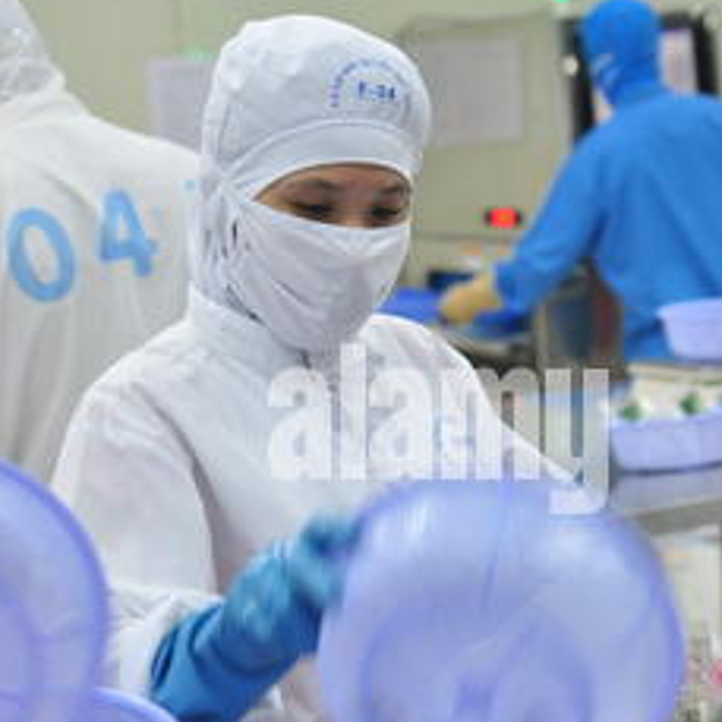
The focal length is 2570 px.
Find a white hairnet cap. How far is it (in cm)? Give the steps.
Location: (310, 102)
Edge pixels: (206, 108), (427, 96)
Span in the image = sqrt((427 - 206)**2 + (108 - 96)**2) = 221 px
Real span ~ 21.5 cm
Depth = focal length * real span / span in the image = 2570 * 21.5 / 221 = 250.0 cm
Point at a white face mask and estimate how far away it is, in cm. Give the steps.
Location: (310, 275)
Edge pixels: (228, 263), (392, 285)
Span in the image = sqrt((392 - 228)**2 + (285 - 263)**2) = 165 px
Real span ~ 16.3 cm
Depth = focal length * real span / span in the image = 2570 * 16.3 / 165 = 253.9 cm
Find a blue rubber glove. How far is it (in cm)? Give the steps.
Location: (253, 628)
Edge pixels: (171, 710), (354, 521)
Span in the image = sqrt((354 - 171)**2 + (710 - 521)**2) = 263 px
Real span ~ 22.2 cm
Depth = focal length * real span / span in the image = 2570 * 22.2 / 263 = 216.9 cm
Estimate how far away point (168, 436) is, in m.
2.52
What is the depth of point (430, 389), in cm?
277.3
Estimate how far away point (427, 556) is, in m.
1.88
